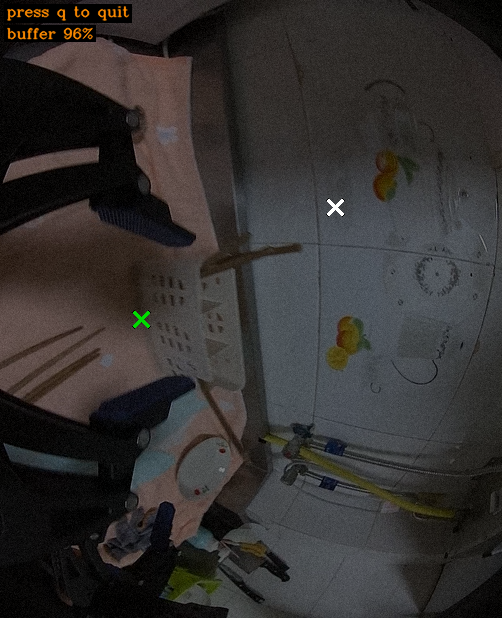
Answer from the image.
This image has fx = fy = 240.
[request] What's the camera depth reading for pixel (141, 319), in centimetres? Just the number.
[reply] 33.2
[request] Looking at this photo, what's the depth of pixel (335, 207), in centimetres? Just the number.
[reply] 26.9
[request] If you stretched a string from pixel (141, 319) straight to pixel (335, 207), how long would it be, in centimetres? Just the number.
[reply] 31.5
